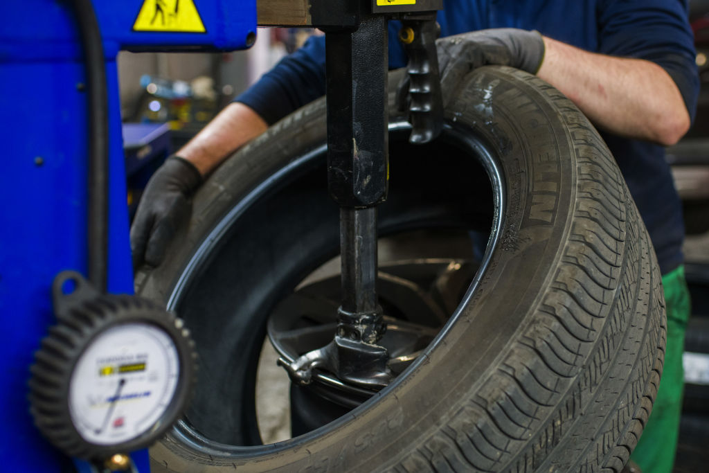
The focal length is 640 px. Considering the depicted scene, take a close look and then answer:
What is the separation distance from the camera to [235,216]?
1.16 m

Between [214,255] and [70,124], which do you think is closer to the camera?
[70,124]

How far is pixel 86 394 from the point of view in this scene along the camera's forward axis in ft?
1.52

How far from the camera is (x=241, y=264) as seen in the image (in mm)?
1274

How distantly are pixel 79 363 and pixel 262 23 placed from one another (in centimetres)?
39

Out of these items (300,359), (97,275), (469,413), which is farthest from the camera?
(300,359)

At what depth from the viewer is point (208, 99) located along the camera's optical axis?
13.2 feet

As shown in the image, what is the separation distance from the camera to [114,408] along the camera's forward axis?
1.58ft

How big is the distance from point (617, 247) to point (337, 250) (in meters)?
0.69

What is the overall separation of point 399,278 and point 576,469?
0.83m

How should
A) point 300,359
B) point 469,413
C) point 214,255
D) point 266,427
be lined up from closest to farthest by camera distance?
point 469,413 < point 300,359 < point 214,255 < point 266,427

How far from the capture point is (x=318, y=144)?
1.12 meters

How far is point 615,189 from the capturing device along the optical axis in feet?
2.56

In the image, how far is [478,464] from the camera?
0.63 m

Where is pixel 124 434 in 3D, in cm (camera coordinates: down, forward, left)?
(15, 49, 18)

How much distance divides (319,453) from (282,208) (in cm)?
67

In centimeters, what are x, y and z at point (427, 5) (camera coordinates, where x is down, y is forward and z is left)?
(-28, 76, -9)

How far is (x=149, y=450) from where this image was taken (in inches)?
32.7

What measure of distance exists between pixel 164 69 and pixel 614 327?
17.1ft

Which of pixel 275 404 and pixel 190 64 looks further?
pixel 190 64

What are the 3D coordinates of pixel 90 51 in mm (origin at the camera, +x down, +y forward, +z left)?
(-141, 489, 202)

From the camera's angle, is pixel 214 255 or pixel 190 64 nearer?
pixel 214 255

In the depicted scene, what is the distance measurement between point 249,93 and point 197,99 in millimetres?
2548
